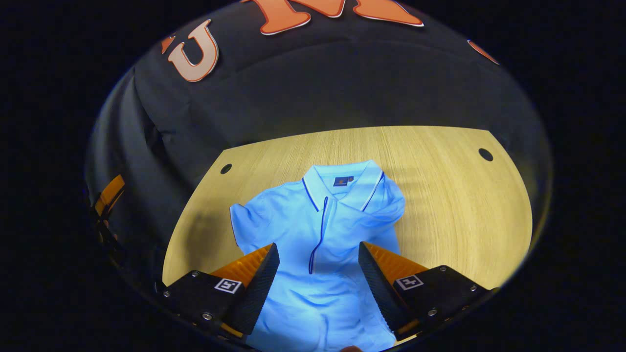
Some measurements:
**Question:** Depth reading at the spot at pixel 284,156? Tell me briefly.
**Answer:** Somewhere near 45.6 cm.

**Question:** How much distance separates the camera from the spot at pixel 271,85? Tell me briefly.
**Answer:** About 33.4 cm.

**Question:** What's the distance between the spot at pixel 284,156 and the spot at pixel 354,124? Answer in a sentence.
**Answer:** The distance is about 23.4 cm.

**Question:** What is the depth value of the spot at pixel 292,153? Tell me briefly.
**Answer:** 45.4 cm, roughly.

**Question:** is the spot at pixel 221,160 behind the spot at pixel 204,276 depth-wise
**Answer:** Yes

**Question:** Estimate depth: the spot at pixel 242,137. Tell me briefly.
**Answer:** Roughly 53.2 cm from the viewpoint.

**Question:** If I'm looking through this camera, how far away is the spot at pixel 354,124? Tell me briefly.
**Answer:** Depth: 42.6 cm.

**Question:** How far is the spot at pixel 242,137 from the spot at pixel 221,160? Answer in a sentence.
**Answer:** My estimate is 16.4 cm.

